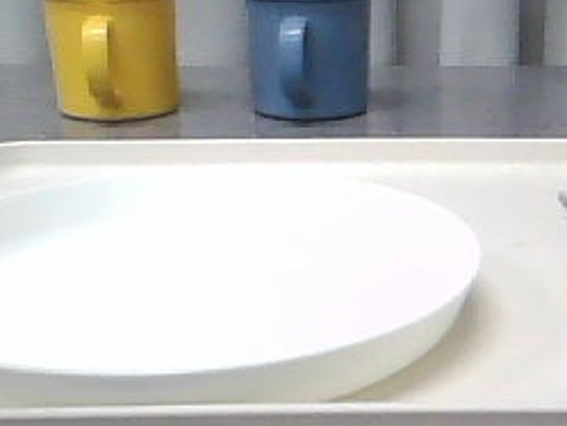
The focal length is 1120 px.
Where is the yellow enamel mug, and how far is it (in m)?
(112, 37), 0.589 m
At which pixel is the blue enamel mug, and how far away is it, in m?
(308, 35), 0.593 m
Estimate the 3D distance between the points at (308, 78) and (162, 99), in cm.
8.4
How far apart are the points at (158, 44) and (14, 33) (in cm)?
21.6
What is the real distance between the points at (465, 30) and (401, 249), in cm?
41.3
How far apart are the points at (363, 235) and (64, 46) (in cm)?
27.7
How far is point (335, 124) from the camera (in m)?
0.617
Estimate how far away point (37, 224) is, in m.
0.401
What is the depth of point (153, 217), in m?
0.423
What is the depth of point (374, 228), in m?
0.409
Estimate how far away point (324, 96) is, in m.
0.610
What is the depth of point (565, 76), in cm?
78.9
